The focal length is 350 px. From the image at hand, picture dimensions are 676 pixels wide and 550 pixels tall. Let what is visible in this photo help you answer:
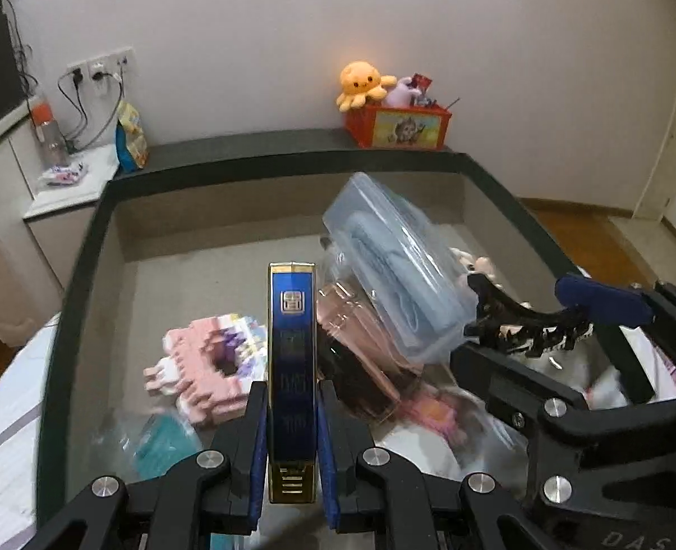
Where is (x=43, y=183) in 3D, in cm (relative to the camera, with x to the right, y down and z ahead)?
(-89.6, -31.4, 75.9)

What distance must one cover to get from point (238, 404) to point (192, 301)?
0.085 m

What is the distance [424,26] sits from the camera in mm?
990

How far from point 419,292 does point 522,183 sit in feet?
6.215

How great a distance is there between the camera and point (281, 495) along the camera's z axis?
9.5 centimetres

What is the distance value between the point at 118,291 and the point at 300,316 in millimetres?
137

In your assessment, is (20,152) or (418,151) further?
(20,152)

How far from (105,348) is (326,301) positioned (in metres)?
0.114

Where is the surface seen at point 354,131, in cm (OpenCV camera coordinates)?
(6.8, -49.4, 112.8)

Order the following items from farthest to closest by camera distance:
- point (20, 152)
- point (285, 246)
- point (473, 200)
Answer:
point (20, 152) → point (473, 200) → point (285, 246)

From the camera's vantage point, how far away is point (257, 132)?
1129mm

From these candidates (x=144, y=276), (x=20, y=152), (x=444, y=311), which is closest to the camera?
(x=444, y=311)

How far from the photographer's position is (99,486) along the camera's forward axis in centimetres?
5.2

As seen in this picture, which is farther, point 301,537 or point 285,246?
point 285,246

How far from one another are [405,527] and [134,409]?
0.456 feet

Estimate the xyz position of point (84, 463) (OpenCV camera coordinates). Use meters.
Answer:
(-0.095, 0.072, 0.091)

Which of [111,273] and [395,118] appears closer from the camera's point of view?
[111,273]

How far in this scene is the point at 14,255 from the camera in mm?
630

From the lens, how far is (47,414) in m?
0.083

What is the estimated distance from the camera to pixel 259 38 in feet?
2.954

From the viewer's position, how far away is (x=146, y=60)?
821mm

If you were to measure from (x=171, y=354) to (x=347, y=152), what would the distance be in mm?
174

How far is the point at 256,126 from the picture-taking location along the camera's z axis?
1120 mm
